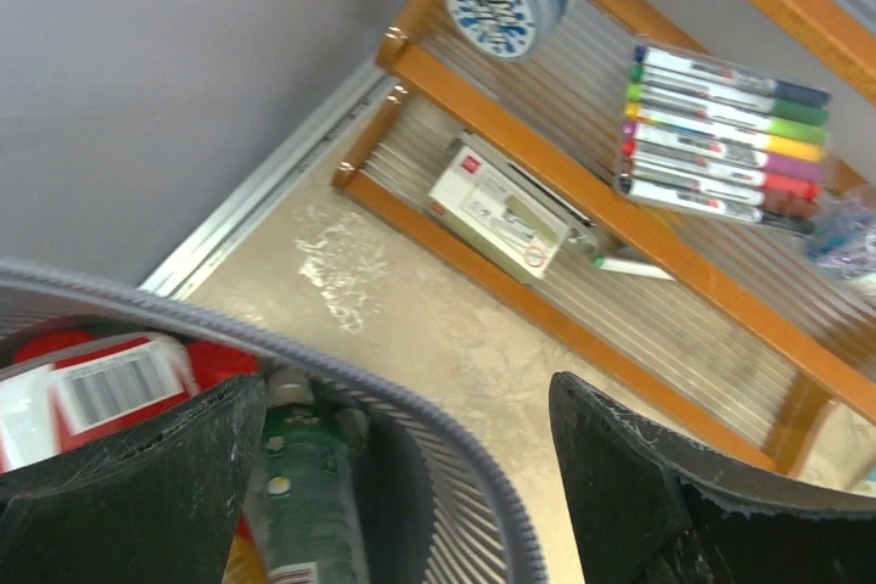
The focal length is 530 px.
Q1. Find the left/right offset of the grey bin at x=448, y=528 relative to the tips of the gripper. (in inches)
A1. 0.6 right

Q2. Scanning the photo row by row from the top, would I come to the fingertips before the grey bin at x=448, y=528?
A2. yes

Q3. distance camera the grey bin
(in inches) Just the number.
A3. 8.4

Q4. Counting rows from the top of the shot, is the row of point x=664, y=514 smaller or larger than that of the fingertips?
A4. larger

